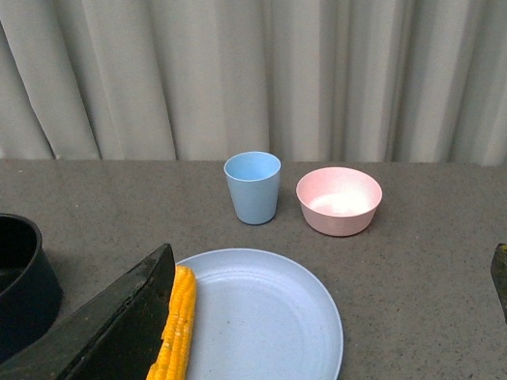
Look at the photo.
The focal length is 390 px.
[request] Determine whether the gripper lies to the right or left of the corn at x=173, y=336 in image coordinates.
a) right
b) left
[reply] a) right
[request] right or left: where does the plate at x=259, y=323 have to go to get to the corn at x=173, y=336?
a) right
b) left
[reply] b) left
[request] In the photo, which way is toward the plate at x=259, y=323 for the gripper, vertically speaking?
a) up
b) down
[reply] b) down
